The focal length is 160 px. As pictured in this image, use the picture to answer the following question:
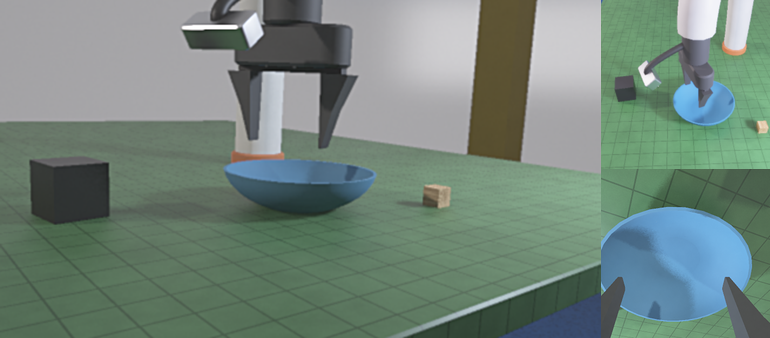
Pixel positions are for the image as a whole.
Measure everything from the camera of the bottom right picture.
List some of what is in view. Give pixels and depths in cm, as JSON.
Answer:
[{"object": "bowl", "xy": [673, 262], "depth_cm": 21.1}]

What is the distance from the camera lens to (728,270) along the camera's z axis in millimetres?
205

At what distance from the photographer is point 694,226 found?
0.176 m

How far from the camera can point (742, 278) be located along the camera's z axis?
7.51 inches

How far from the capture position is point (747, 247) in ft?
0.518

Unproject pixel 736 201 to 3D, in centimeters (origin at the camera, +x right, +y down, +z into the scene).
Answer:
(5.4, -5.6, 17.1)

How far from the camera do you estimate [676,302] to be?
0.238 metres

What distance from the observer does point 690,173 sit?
5.95 inches

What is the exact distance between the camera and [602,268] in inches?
6.70

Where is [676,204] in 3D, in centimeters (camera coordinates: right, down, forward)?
(-1.0, -5.3, 16.8)

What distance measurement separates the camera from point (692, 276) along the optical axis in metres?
0.229
